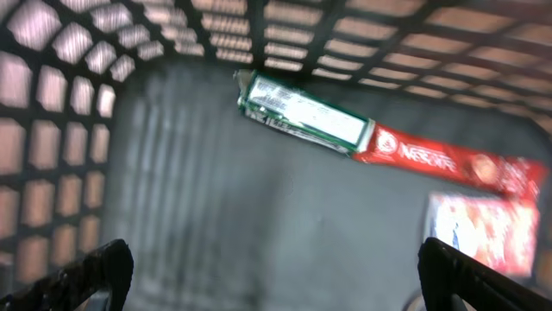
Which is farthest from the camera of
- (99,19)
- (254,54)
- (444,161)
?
(444,161)

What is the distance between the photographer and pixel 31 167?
157mm

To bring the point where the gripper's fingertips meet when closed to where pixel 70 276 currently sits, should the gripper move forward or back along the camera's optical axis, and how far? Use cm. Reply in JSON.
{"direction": "back", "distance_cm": 2.7}

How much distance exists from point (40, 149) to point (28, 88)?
35 mm

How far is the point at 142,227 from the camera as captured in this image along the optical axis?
0.24 m

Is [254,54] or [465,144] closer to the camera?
[254,54]

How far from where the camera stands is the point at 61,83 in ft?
0.54

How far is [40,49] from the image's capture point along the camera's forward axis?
0.14m

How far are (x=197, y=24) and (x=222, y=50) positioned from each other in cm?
3.5

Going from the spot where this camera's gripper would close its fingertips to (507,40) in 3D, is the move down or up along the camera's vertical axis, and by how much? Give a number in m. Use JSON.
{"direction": "up", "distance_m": 0.084}

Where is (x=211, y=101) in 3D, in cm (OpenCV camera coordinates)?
(-5.5, -4.5, 23.3)

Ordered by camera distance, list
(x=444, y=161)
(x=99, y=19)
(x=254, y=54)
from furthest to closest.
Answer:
(x=444, y=161)
(x=254, y=54)
(x=99, y=19)

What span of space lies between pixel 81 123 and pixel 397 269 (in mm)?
274

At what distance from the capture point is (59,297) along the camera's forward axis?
0.06 metres

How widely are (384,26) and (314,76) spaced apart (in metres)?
0.09

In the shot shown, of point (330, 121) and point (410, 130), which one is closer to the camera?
point (330, 121)

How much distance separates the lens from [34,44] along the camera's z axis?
141 mm

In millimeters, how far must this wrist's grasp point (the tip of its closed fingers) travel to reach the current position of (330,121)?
131

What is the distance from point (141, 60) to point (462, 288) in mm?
232

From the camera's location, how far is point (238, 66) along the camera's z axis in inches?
8.77

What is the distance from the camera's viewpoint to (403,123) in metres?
0.23

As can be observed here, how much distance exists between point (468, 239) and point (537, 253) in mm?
52

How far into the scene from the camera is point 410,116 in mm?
231

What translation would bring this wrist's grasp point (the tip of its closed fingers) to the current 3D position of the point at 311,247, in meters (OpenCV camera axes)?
(0.031, 0.046, 0.148)

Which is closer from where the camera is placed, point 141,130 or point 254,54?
point 254,54

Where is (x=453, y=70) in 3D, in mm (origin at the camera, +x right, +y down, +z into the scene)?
(103, -50, 162)

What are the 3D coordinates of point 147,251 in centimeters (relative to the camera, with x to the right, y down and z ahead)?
(-11.2, 8.3, 24.0)
